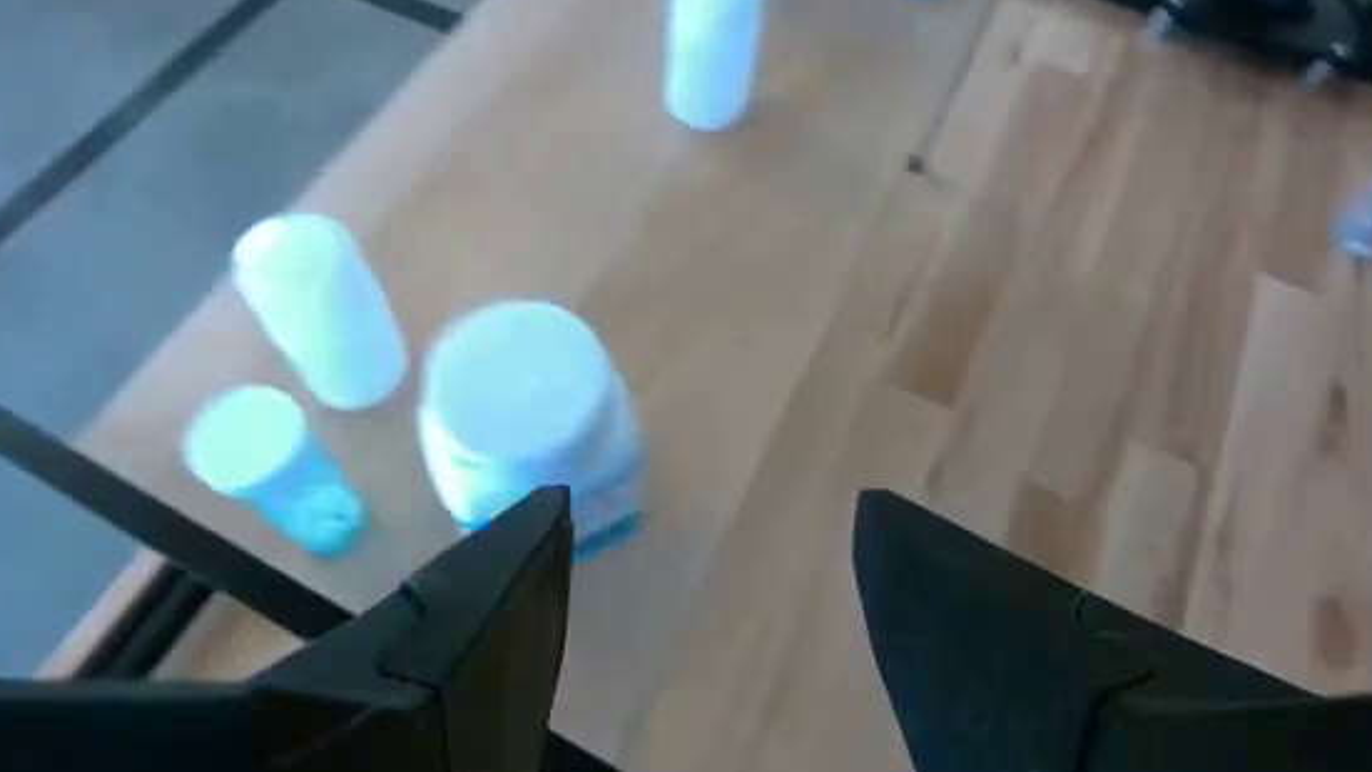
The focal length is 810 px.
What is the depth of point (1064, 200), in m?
0.499
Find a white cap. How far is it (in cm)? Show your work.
Location: (247, 427)
Endpoints: (202, 480), (288, 393)
Size in the image = √((288 - 202)² + (480 - 393)²) = 122 px
Physical size ≈ 2.7 cm
Depth = focal length × physical size / size in the image = 810 × 2.7 / 122 = 17.9 cm
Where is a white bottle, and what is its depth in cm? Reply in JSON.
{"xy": [305, 277], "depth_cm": 21.0}
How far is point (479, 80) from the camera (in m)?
0.328
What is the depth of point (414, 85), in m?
0.327
